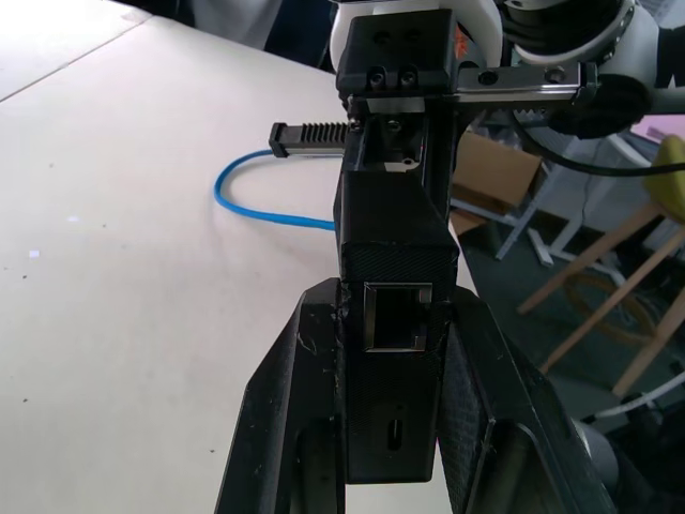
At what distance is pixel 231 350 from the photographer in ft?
0.735

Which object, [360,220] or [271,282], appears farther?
[271,282]

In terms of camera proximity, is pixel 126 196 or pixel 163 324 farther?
pixel 126 196

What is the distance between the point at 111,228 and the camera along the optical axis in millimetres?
266

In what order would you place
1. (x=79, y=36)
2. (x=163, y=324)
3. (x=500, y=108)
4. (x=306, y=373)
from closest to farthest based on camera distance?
(x=306, y=373)
(x=500, y=108)
(x=163, y=324)
(x=79, y=36)

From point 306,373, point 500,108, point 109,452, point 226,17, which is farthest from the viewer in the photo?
point 226,17

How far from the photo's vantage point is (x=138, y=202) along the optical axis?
29.2cm

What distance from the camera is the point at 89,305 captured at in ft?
0.720

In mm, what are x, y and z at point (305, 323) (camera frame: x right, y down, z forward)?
(-7, 12, 76)

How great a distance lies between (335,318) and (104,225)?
24.2 cm

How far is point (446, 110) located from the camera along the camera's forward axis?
0.427 ft

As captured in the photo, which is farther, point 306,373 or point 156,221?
point 156,221

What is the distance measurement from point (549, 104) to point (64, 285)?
240 mm

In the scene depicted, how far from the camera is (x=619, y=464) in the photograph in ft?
1.310

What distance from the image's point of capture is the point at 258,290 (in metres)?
0.263

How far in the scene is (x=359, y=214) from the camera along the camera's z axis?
87mm

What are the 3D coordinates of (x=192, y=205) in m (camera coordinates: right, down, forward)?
(-0.110, -0.039, 0.308)

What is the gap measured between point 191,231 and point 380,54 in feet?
0.663

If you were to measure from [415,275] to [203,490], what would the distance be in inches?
5.71

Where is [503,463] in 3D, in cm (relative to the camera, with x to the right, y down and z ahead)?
(2.3, 3.0, 6.1)

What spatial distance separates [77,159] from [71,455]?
22.5 centimetres

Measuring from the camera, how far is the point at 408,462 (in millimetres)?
88

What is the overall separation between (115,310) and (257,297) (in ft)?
0.254
